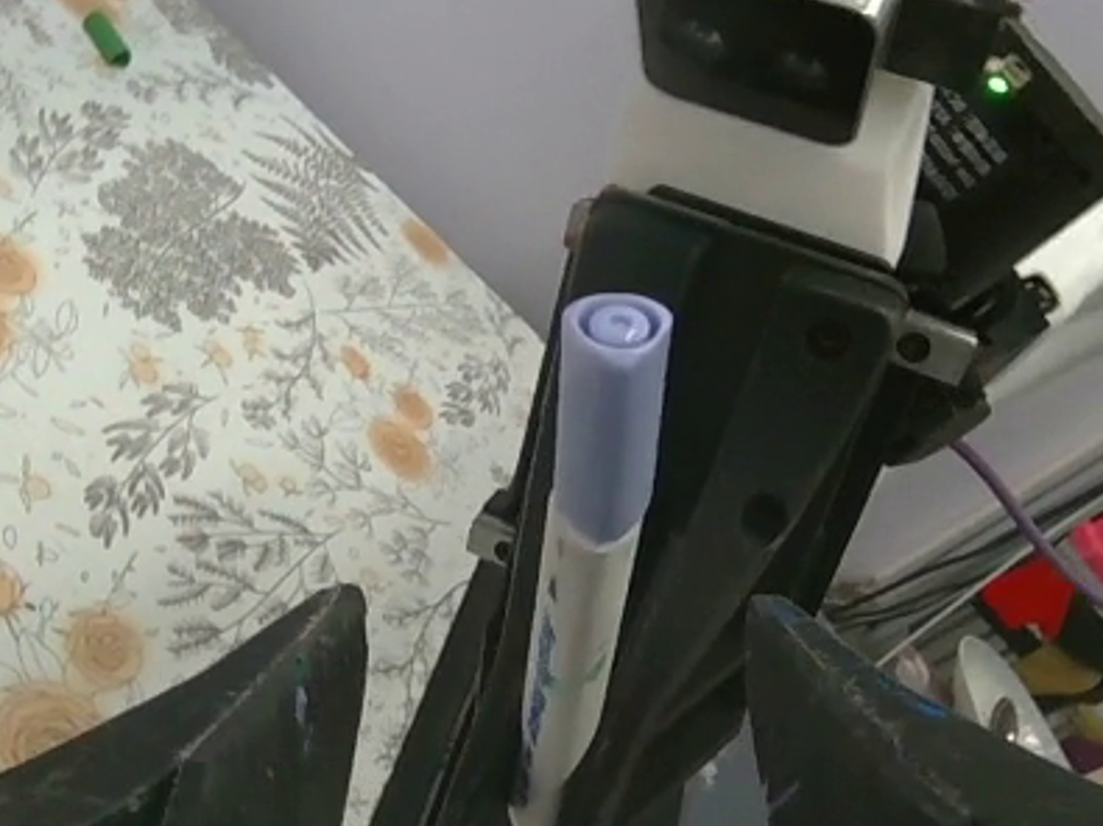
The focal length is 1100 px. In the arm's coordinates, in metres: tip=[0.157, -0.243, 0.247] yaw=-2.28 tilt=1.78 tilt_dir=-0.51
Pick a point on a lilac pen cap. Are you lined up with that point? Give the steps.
Lilac pen cap: pixel (612, 333)
Where the gripper would land if lowered vertically: (551, 614)
Error right in the image ≈ -0.024 m, after correcting for the viewing angle (in raw pixels, the point is right of the landing spot)
Error up in the image ≈ -0.004 m
Image right, in the arm's axes = (cos(yaw), sin(yaw)) = (cos(-2.28), sin(-2.28)) = (-0.651, -0.759)
Image up, in the arm's axes = (-sin(yaw), cos(yaw)) = (0.759, -0.651)
Move = error right × image right + error up × image up = -0.024 × (-0.651, -0.759) + (-0.004) × (0.759, -0.651) = (0.013, 0.021) m
New position = tip + move = (0.157, -0.243) + (0.013, 0.021) = (0.170, -0.222) m
Length of the move = √(0.013² + 0.021²) = 0.025 m
Lined up (within 0.02 m)? 0.025 ≥ 0.02, so no
